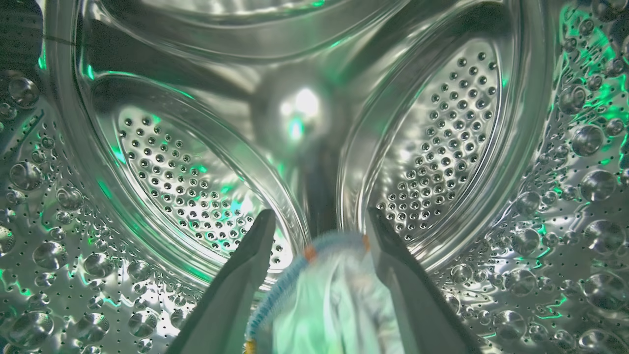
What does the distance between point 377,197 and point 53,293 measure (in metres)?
0.319

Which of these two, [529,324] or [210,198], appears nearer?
[529,324]

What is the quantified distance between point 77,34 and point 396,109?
317mm

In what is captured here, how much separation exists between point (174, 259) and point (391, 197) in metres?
0.276

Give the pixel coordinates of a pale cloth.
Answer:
[339,295]

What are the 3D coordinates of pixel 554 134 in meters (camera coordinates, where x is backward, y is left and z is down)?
(-0.205, -0.215, -0.048)

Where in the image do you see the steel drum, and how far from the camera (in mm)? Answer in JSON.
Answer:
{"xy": [186, 172], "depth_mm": 283}

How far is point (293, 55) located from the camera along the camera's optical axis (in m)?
0.221

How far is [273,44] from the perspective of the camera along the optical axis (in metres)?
0.214

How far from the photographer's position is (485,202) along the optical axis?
0.256m

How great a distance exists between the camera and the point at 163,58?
0.742 feet

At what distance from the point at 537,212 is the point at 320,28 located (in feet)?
0.840

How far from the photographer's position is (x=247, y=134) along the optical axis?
26.2 centimetres

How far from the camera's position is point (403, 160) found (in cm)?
27.6

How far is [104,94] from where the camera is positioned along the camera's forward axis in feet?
0.789

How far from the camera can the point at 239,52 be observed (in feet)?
0.717

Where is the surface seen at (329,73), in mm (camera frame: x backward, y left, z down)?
(-231, -15, -112)
